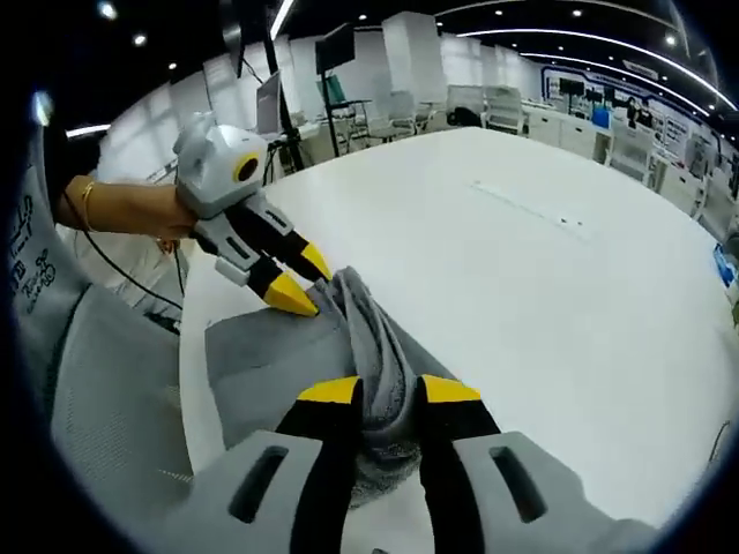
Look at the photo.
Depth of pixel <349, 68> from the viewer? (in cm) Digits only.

349.2

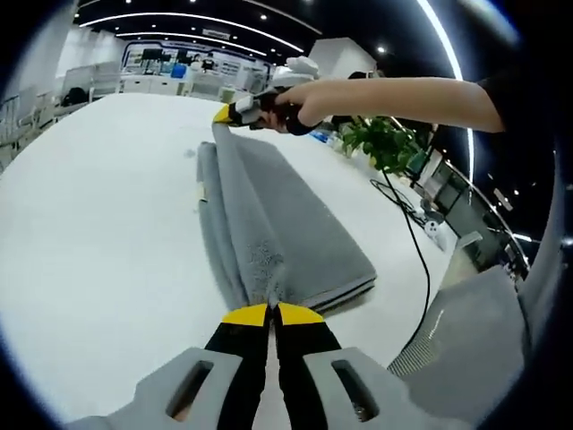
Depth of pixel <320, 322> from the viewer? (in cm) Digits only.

8.2

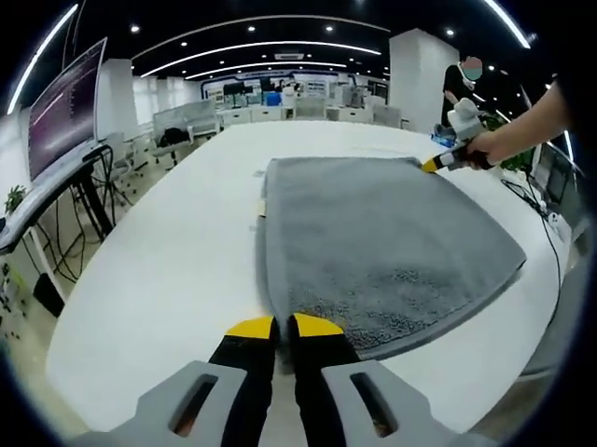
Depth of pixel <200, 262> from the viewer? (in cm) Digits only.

17.5

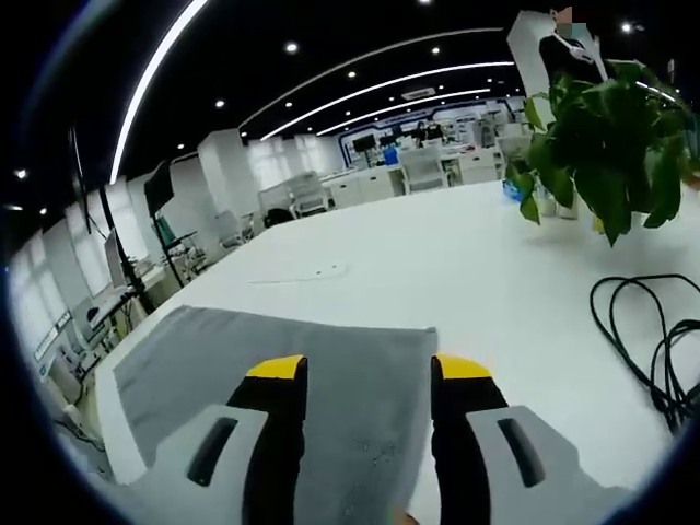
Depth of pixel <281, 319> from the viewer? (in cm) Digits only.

35.2

